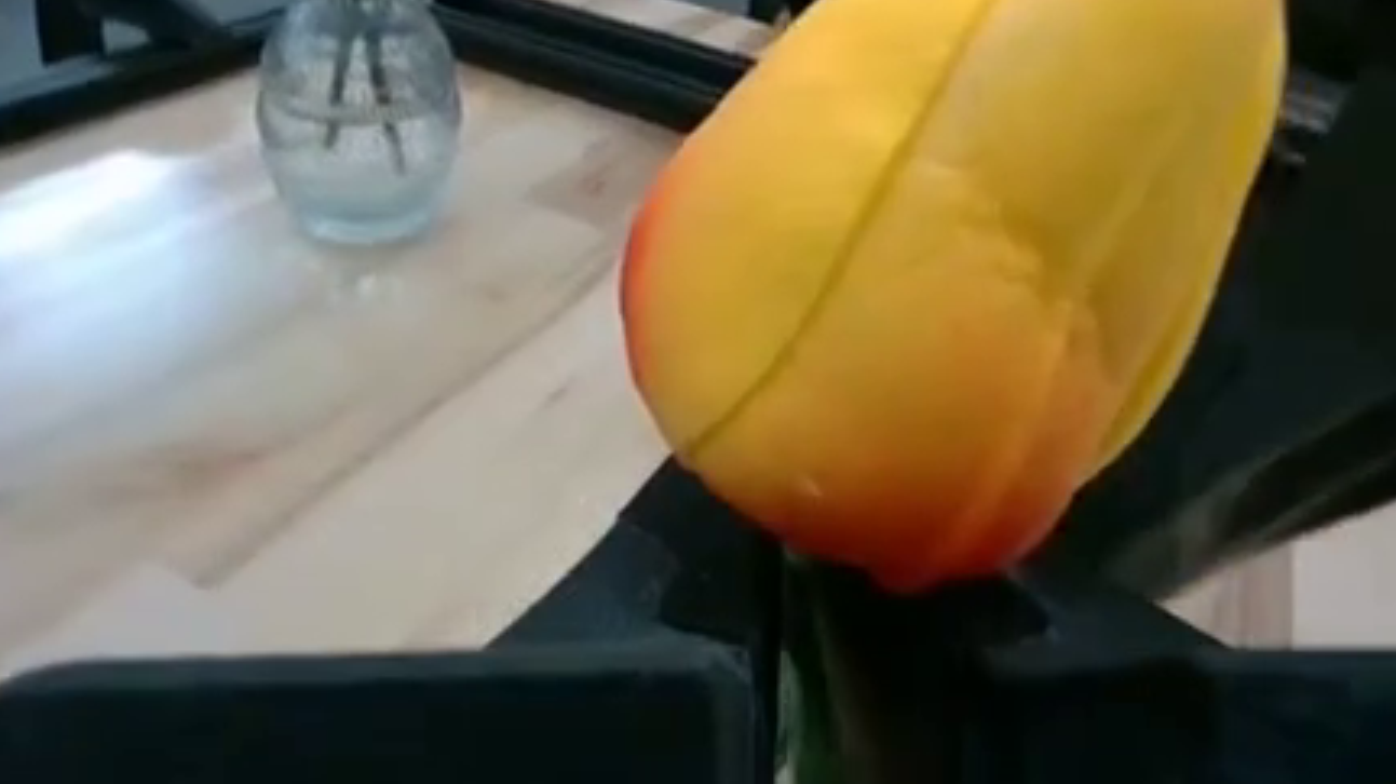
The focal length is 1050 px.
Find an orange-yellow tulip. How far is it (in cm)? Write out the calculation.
Location: (937, 221)
Endpoints: (815, 3), (1191, 341)
Apparent size = √((1191 − 815)² + (341 − 3)²) = 506 px
Real size ≈ 3.6 cm
Distance = focal length × real size ÷ apparent size = 1050 × 3.6 ÷ 506 = 7.5 cm
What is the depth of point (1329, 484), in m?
0.106
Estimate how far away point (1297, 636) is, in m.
0.281
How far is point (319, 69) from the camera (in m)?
0.365
